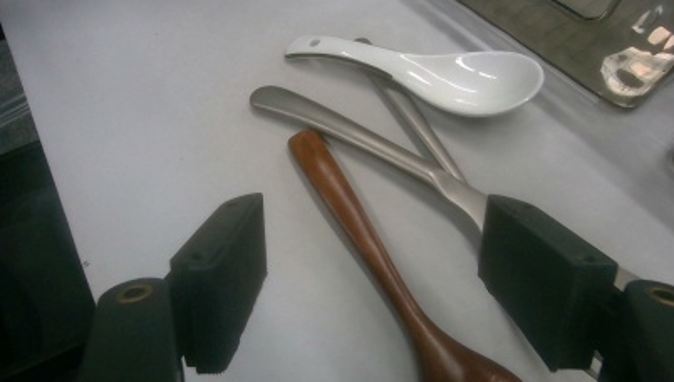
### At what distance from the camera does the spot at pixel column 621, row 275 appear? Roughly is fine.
140 millimetres

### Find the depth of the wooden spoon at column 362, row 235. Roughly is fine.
154 millimetres

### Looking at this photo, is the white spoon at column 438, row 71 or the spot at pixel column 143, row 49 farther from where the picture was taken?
the spot at pixel column 143, row 49

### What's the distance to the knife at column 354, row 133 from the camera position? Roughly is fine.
176 millimetres

